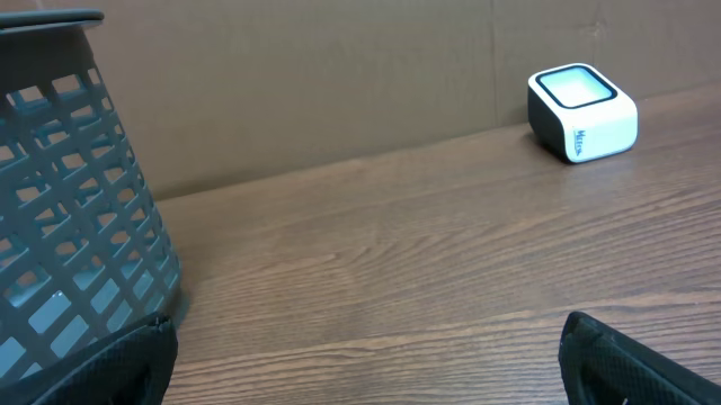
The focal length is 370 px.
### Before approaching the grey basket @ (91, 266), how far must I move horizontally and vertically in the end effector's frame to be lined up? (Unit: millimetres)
197 to the left, 85 down

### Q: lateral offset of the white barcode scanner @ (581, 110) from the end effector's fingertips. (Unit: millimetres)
259 to the right

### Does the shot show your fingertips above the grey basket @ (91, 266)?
no

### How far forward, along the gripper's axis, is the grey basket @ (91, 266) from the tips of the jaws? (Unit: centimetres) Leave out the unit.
14.6

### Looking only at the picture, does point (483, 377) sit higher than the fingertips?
no

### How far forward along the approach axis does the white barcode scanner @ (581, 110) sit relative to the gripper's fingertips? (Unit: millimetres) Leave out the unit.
365

